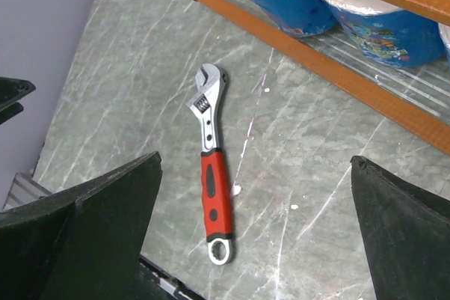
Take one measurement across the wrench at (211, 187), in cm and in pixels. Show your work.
Actual size: about 25.3 cm
Edge pixels: (206, 63), (215, 264)
Apparent size = sqrt((215 - 206)^2 + (264 - 63)^2) = 201 px
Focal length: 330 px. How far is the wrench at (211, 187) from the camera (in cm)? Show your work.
Distance = focal length * actual size / apparent size = 330 * 25.3 / 201 = 41.5 cm
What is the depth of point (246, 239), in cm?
36.6
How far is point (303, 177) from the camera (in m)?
0.347
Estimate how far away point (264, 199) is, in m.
0.366
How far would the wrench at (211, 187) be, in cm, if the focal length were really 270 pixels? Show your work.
Distance = focal length * actual size / apparent size = 270 * 25.3 / 201 = 34.0 cm
